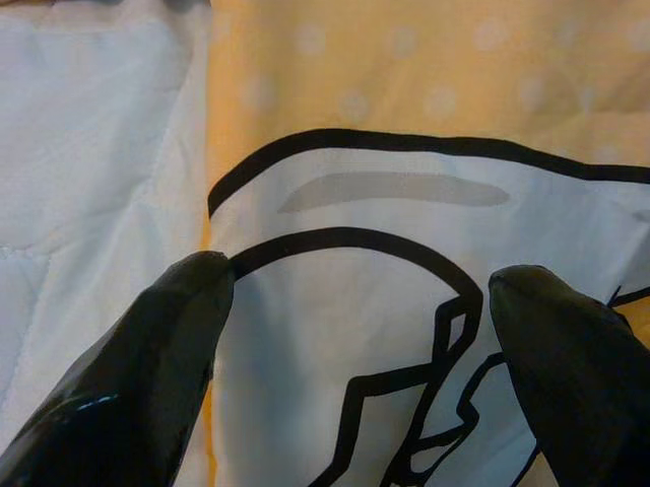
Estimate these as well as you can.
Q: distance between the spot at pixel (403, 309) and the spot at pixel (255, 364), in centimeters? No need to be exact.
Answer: Best guess: 4 cm.
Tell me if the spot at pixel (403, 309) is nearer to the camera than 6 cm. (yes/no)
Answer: No.
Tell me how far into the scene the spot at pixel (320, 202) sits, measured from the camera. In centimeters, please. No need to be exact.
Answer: Depth: 11 cm.
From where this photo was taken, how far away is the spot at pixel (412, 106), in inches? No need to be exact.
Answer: Looks like 4 in.
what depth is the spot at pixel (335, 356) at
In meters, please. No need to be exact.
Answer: Looks like 0.11 m.
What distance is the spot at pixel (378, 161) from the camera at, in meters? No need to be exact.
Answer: Roughly 0.11 m.
